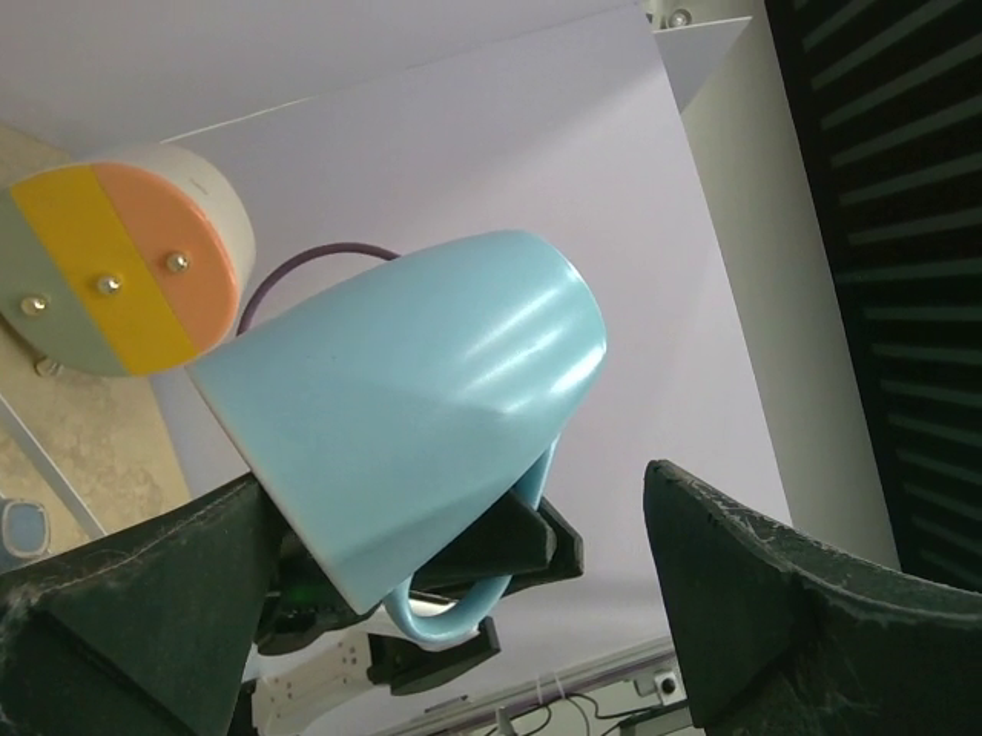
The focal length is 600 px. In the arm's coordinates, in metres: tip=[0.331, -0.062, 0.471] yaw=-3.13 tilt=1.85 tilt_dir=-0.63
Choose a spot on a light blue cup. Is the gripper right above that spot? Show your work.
Light blue cup: at (415, 391)
Going straight down, the gripper lands at: (465, 473)
Offset right in the picture ≈ -0.021 m
Offset up in the picture ≈ -0.013 m (measured parallel to the ground, though from here the point appears above the landing spot)
Picture right, in the arm's axes = (cos(yaw), sin(yaw)) = (cos(-3.13), sin(-3.13)) = (-1.000, -0.012)
Picture up, in the arm's axes = (-sin(yaw), cos(yaw)) = (0.012, -1.000)
Move = offset right · picture right + offset up · picture up = -0.021 · (-1.000, -0.012) + (-0.013) · (0.012, -1.000) = (0.021, 0.013) m
Goal = tip + move = (0.331, -0.062) + (0.021, 0.013) = (0.352, -0.049) m
Distance to move = √(0.021² + 0.013²) = 0.025 m
Lined up (within 0.02 m)? 0.025 ≥ 0.02, so no
